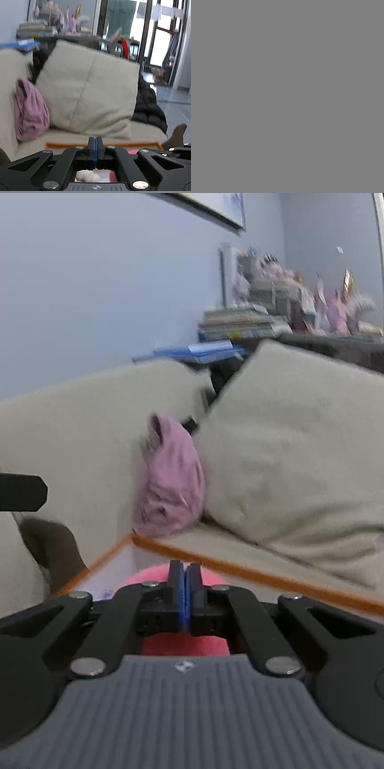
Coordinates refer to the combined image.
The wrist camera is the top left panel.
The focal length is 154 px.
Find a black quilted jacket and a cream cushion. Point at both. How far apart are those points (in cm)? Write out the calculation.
Black quilted jacket: pixel (150, 108), depth ~ 73.9 cm
Cream cushion: pixel (87, 90), depth ~ 59.8 cm
Difference across the image ~ 31.8 cm
Depth difference = 73.9 - 59.8 = 14.1 cm
Distance = sqrt(difference across the image**2 + depth difference**2) = sqrt(31.8**2 + 14.1**2) = 34.8 cm
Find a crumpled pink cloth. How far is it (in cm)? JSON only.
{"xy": [30, 110], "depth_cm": 48.4}
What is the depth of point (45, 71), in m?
0.619
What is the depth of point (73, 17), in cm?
198.2
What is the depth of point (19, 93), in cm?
51.5
